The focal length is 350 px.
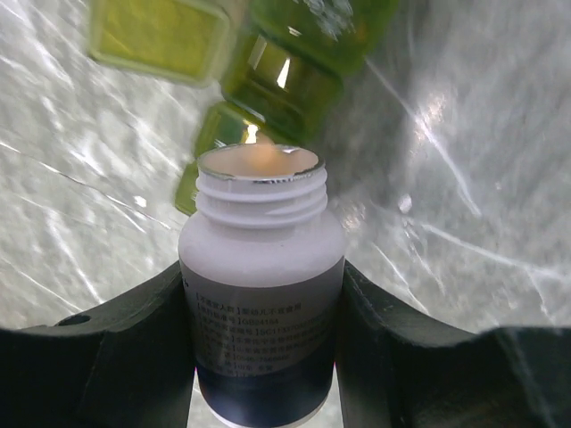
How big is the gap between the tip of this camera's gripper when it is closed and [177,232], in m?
0.08

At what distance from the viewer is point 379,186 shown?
159mm

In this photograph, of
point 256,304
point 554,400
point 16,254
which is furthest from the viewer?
point 16,254

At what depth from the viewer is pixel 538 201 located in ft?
0.48

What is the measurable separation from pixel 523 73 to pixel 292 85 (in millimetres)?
82

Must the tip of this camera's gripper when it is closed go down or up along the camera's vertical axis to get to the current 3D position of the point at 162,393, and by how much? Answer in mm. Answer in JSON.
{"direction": "down", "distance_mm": 29}

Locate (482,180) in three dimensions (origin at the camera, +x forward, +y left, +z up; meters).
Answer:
(0.147, -0.084, 0.015)

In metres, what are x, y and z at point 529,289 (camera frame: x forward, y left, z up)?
(0.173, -0.123, -0.037)

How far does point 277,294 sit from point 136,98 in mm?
125

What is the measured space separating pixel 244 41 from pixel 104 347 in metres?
0.10

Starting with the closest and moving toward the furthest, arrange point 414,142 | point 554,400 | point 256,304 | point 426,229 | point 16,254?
point 554,400
point 256,304
point 414,142
point 426,229
point 16,254

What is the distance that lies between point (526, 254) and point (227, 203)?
0.15 metres

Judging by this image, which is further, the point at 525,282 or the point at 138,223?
the point at 138,223

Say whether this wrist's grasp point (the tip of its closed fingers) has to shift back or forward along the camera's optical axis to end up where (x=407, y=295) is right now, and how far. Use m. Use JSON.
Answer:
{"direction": "forward", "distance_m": 0.044}

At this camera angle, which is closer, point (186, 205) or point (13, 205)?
point (186, 205)

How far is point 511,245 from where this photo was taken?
0.529ft

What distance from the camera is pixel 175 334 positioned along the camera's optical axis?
100mm

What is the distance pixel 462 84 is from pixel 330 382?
0.388 ft

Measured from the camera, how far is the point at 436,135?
141mm

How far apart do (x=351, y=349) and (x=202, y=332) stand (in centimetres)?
4.3

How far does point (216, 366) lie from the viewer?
10.3 cm

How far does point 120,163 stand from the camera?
18.6 cm

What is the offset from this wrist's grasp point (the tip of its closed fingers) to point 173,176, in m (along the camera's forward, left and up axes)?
(0.034, 0.052, 0.038)

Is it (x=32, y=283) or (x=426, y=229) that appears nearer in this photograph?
(x=426, y=229)

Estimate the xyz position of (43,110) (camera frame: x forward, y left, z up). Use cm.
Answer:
(17.7, 12.4, 5.4)

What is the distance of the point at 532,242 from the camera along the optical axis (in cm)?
15.8

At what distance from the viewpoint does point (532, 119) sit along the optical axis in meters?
0.13
